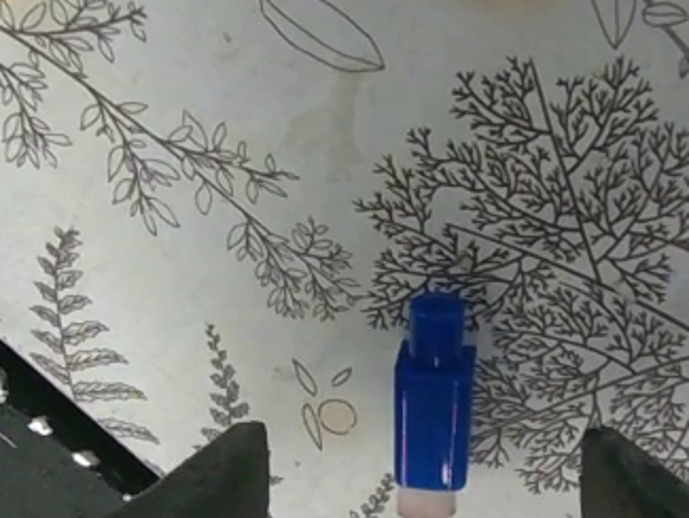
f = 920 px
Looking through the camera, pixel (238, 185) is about 15.2cm away.
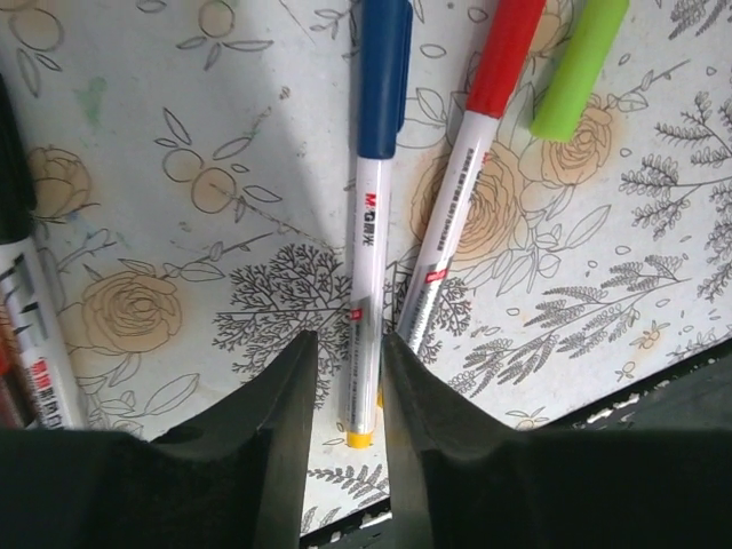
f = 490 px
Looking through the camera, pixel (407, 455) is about 7.6cm away.
